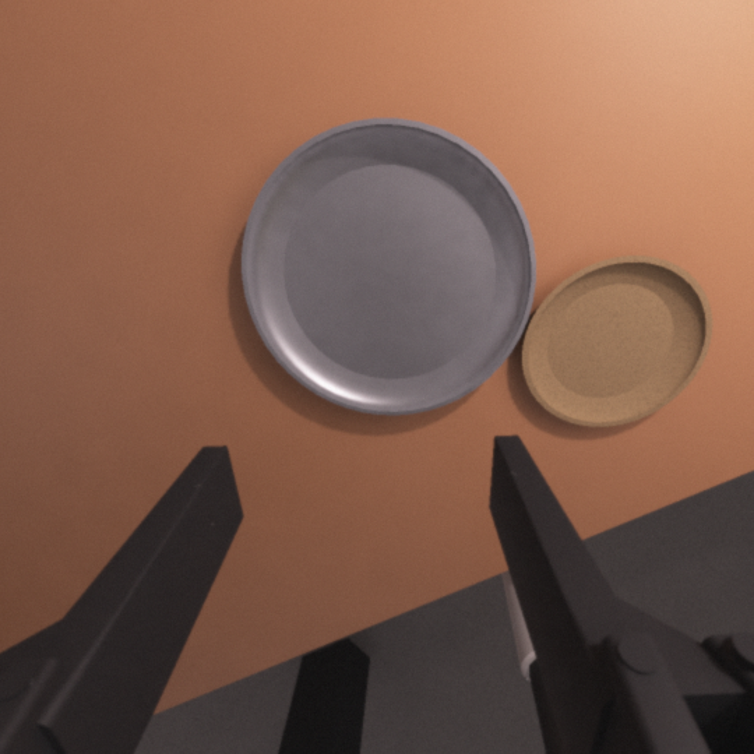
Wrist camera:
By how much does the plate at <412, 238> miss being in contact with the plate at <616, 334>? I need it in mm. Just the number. 6
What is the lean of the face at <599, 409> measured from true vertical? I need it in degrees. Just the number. 65
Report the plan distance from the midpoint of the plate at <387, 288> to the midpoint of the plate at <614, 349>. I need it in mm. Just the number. 188
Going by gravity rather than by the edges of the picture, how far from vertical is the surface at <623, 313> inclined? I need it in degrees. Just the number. 90
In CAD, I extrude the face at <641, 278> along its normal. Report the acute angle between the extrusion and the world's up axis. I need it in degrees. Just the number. 21
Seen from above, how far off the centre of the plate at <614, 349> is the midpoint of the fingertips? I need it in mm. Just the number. 178
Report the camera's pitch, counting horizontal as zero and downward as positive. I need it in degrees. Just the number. 64
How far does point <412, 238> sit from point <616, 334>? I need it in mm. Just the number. 183
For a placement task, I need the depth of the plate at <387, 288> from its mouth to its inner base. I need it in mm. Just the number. 18
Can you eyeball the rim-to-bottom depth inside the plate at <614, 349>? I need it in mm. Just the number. 11
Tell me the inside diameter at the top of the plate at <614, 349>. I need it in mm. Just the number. 137
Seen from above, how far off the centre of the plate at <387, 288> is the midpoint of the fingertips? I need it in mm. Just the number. 11
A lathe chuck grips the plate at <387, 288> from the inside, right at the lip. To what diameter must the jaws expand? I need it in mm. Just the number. 214
